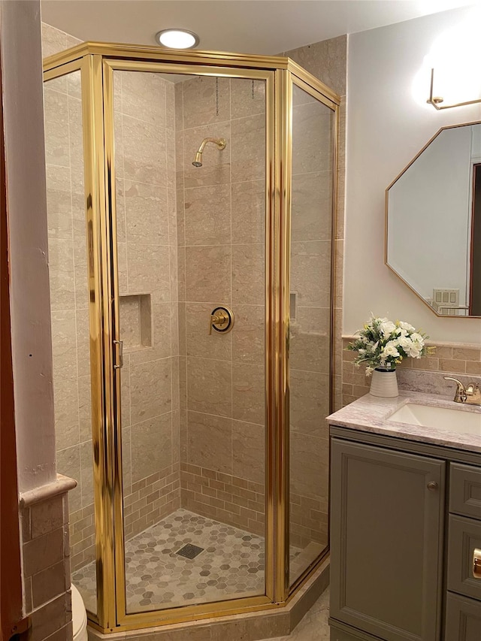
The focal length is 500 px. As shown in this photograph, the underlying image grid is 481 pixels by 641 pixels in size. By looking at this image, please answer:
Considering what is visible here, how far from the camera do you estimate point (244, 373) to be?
79.0 inches

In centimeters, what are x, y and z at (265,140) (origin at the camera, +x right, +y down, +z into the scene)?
(9, -68, 188)

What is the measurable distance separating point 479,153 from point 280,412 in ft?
4.16

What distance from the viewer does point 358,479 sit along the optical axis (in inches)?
70.6

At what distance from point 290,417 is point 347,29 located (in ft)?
5.46

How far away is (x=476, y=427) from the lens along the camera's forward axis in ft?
6.12

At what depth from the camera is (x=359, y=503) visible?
5.90 feet

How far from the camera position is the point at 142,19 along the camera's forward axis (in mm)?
2039

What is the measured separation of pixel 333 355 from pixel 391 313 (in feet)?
1.08

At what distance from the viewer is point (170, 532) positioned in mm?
2086

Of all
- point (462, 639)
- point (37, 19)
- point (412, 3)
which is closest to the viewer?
point (37, 19)

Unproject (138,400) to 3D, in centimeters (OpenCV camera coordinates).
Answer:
(-39, 31, 193)

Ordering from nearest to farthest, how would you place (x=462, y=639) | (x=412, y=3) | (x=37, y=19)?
1. (x=37, y=19)
2. (x=462, y=639)
3. (x=412, y=3)

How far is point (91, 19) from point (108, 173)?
30.4 inches

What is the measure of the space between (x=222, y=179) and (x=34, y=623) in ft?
5.11

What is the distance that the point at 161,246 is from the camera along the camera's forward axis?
1940 millimetres

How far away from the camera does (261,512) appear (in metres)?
2.03

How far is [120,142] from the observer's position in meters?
1.79

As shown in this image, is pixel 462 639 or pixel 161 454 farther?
pixel 161 454

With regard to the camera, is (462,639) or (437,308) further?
(437,308)

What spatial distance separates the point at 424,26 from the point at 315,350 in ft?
4.57

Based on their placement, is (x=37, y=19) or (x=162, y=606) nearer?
(x=37, y=19)

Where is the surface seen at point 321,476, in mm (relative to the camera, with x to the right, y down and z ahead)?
(357, 687, 2211)
